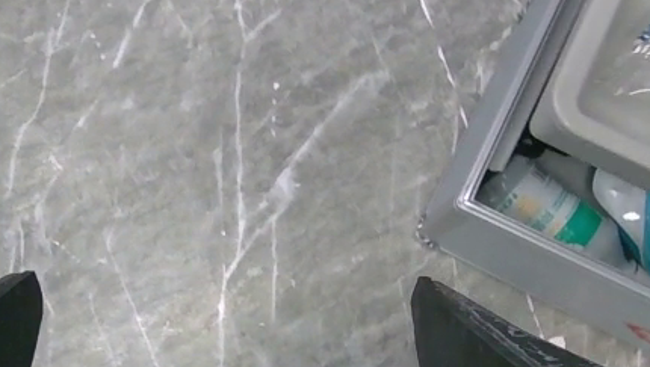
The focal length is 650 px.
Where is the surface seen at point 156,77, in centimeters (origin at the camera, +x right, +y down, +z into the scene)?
(-10.5, -6.6, 40.0)

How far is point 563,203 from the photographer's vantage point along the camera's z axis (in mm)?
342

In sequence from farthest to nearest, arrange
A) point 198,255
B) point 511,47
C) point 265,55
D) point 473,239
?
1. point 265,55
2. point 198,255
3. point 511,47
4. point 473,239

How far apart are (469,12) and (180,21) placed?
6.99 inches

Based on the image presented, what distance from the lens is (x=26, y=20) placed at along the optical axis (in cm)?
40.6

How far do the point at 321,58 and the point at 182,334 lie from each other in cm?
18.6

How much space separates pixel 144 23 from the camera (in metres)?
0.407

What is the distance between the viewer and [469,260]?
1.196 feet

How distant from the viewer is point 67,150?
1.279 ft

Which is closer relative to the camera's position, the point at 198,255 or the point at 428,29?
the point at 198,255

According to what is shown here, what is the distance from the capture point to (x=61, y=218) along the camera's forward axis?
0.381 m

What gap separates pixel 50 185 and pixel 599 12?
0.311m

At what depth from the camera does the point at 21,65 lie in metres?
0.400

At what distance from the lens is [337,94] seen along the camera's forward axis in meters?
0.401

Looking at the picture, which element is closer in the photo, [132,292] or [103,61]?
[132,292]

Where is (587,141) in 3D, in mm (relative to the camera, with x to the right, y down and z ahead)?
(78, -12, 207)

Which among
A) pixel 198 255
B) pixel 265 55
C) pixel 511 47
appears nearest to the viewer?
pixel 511 47

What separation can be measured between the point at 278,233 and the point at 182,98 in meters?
0.103

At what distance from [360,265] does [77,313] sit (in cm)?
16.9

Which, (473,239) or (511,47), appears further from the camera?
(511,47)

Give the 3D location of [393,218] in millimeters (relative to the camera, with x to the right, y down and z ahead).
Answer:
(39, 21, 387)

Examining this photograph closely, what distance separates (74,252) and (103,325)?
0.047 m

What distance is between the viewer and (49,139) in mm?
391
